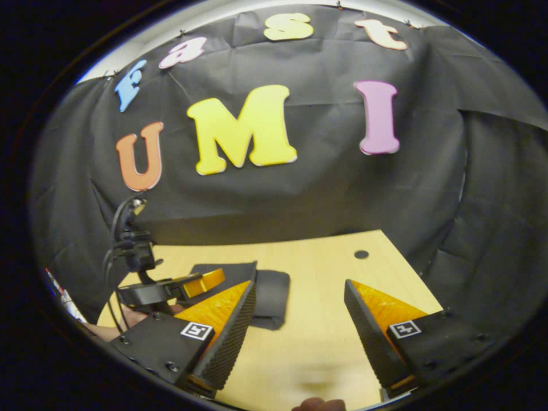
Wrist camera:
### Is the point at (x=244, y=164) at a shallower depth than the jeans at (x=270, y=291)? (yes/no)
No

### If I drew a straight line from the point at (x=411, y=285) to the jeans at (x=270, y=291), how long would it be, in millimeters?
419 mm or so.

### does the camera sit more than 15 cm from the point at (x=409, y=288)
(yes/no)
Yes

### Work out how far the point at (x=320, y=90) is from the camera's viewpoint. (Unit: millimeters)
478 mm from the camera.

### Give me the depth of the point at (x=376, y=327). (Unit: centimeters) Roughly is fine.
Estimated at 6 cm.

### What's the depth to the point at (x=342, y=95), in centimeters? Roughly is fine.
Around 47 cm.

